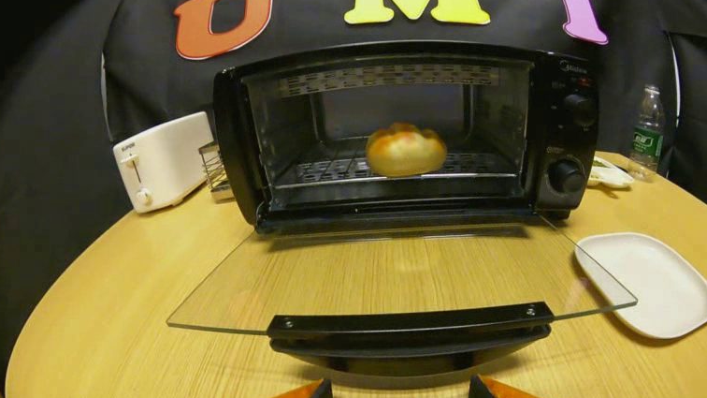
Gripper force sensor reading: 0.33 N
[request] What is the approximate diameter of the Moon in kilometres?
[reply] About 3,474 kilometres
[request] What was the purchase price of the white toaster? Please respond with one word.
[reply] Unknown
[request] Find the distance between the electric oven at (566, 140) and the camera. [millimetres]
[reply] 210 millimetres
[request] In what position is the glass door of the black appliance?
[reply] The glass door is lowered and fully open.
[request] which is deeper point (178, 337) or point (439, 242)
[reply] point (439, 242)
[request] In this picture, how far from the camera is point (299, 142)? [millimetres]
[reply] 382 millimetres
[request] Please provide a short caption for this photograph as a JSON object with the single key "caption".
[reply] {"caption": "A black countertop oven with a bread-like item, set on a wooden table"}
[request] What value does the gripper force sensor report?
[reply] 0.33 N
[request] Which sits further from the lens, point (608, 87) or point (229, 361)?
[reply] point (608, 87)
